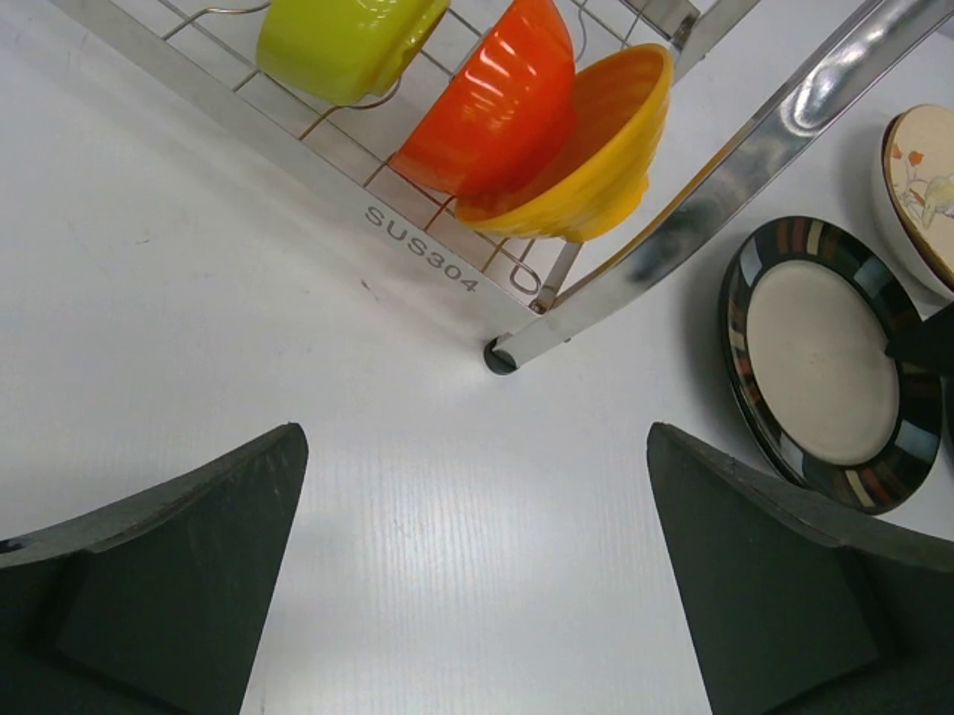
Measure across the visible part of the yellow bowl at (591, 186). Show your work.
Real size: about 9.2 cm
Opposite edges: (515, 236), (671, 74)
Size in the image = sqrt((671 - 515)^2 + (236 - 74)^2) = 225 px
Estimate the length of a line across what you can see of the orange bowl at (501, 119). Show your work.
Real size: about 8.8 cm
Opposite edges: (446, 193), (567, 33)
Size in the image = sqrt((567 - 446)^2 + (193 - 33)^2) = 201 px
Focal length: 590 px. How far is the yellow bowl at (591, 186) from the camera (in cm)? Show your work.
Depth = focal length * real size / size in the image = 590 * 9.2 / 225 = 24.1 cm
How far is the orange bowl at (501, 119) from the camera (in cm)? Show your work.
Depth = focal length * real size / size in the image = 590 * 8.8 / 201 = 25.8 cm
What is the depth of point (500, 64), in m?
0.237
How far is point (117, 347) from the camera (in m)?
0.288
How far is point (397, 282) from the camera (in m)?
0.346
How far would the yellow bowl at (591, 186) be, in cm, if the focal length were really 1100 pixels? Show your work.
Depth = focal length * real size / size in the image = 1100 * 9.2 / 225 = 45.0 cm
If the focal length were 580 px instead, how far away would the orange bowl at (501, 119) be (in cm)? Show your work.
Depth = focal length * real size / size in the image = 580 * 8.8 / 201 = 25.4 cm
